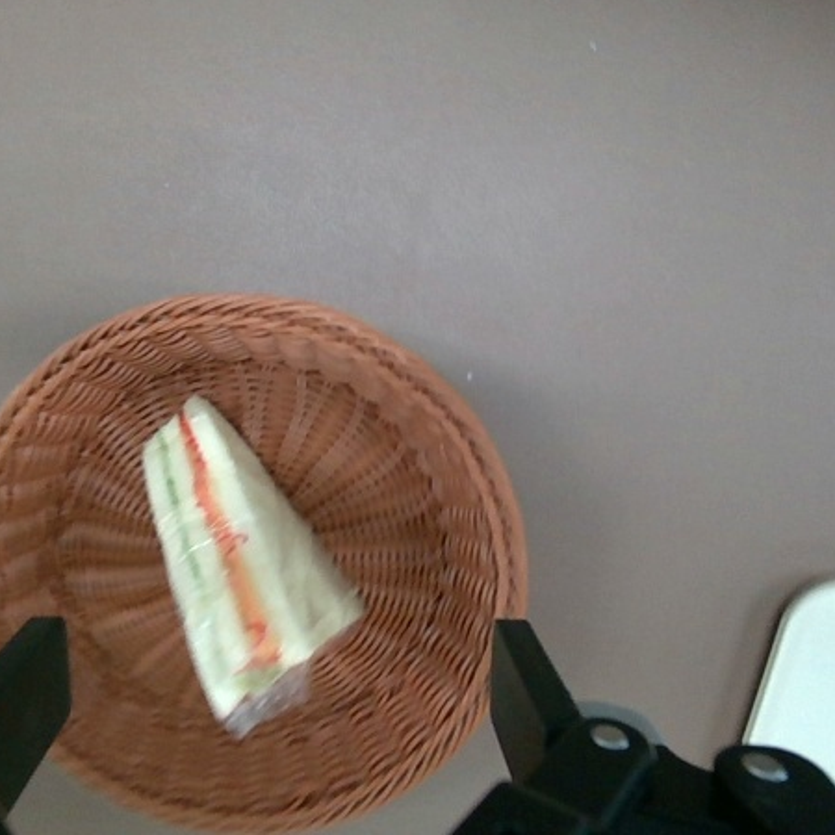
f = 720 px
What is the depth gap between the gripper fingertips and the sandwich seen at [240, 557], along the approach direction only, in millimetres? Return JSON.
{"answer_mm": 149}

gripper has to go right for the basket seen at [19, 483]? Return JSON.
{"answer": false}

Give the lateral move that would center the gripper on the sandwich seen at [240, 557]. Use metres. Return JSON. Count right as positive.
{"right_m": -0.031}

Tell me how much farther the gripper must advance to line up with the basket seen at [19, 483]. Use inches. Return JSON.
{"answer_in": 8.4}

